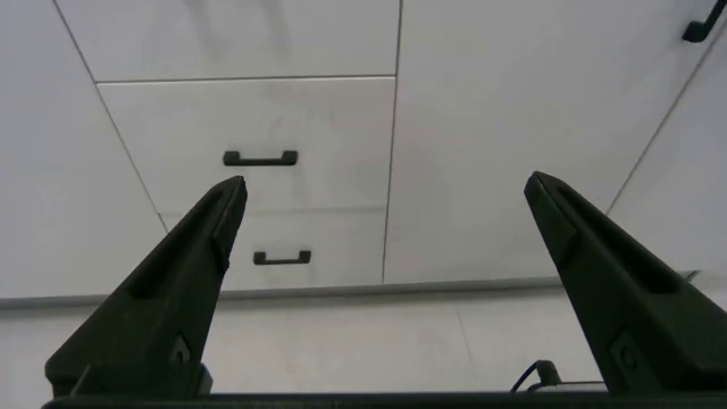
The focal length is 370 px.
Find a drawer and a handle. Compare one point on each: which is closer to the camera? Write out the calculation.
Drawer: pixel (185, 120), depth ≈ 49.1 cm
Handle: pixel (698, 30), depth ≈ 43.6 cm
Comparison: 43.6 < 49.1
Closer to the camera: handle
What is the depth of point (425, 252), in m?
0.677
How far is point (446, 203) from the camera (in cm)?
60.4
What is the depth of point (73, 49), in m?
0.431
